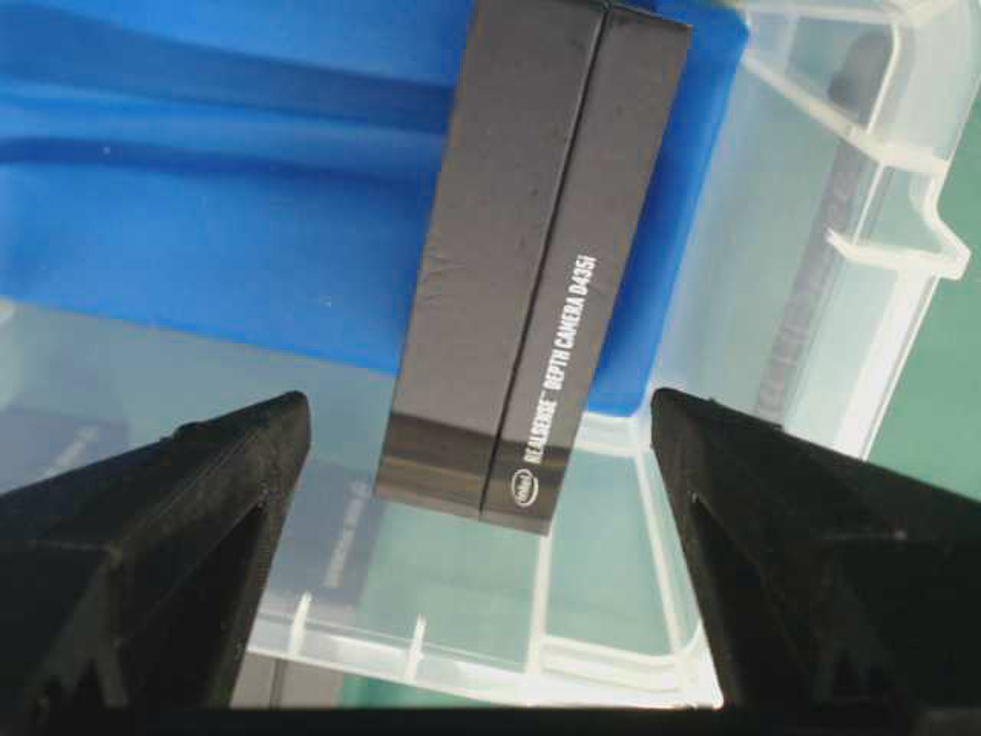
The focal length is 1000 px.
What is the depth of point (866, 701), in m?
0.085
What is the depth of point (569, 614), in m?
0.276
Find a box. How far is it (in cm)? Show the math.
Location: (529, 261)
Endpoints: (427, 233), (621, 278)
Size in the image = √((621 − 427)² + (278 − 233)²) = 199 px
Real size ≈ 5.1 cm
Distance = focal length × real size ÷ size in the image = 1000 × 5.1 ÷ 199 = 25.6 cm
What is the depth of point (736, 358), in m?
0.299
